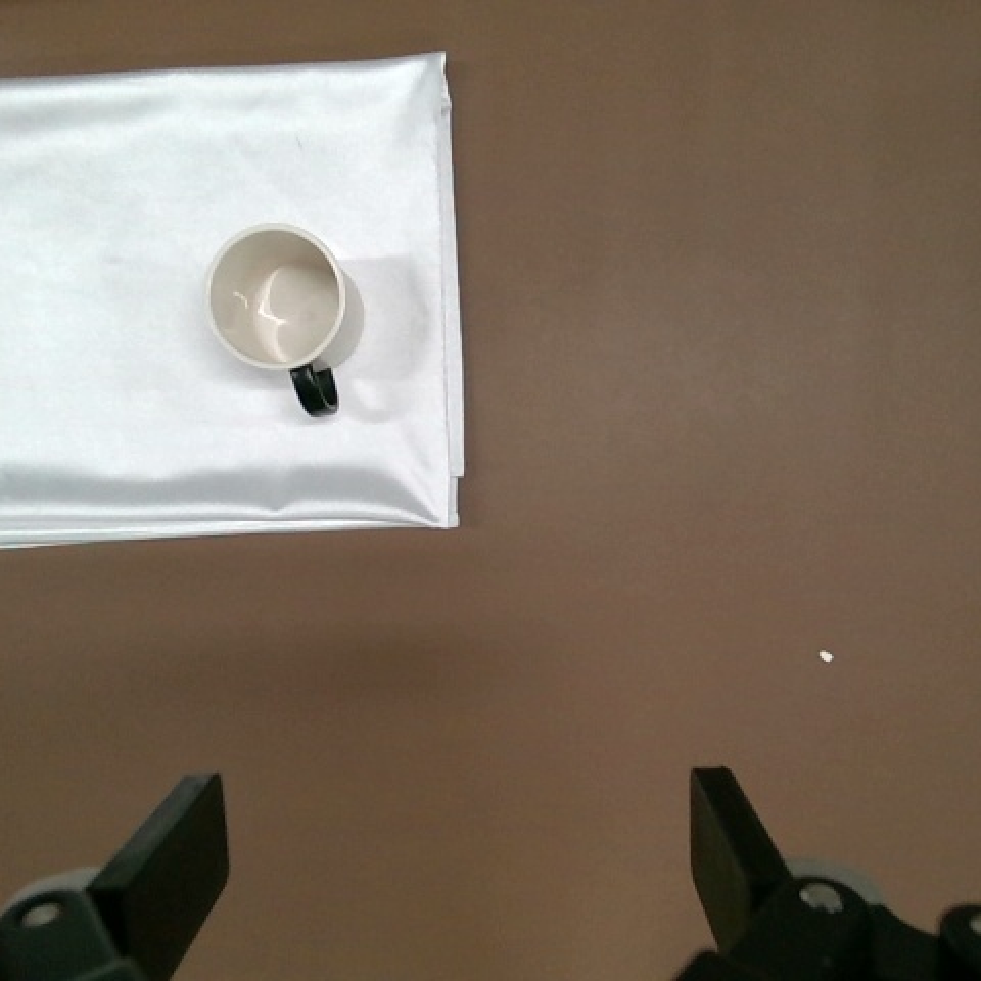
### How far sideways must you move the gripper to be aligned with the handle near x=313, y=383? Round it. Reply in plain English.
Measured left/right from the fingertips, the handle near x=313, y=383 sits 5 inches to the left.

### i need the depth for the handle near x=313, y=383
Round it. Reply in plain English.
Along the camera's viewing axis, the handle near x=313, y=383 is 22 inches out.

